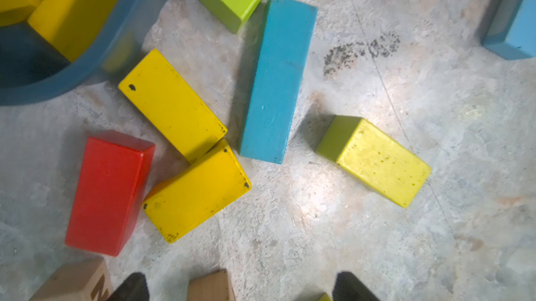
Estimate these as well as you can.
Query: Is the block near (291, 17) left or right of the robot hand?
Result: It's right for the block near (291, 17).
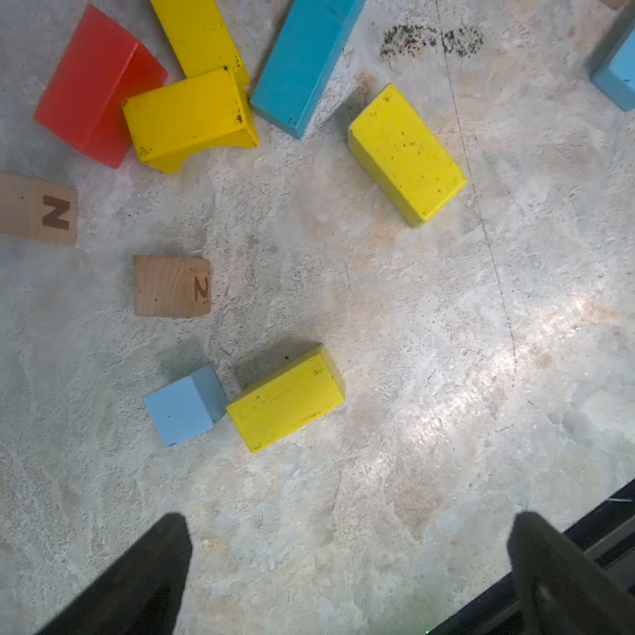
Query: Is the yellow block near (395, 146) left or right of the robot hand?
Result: It's right for the yellow block near (395, 146).
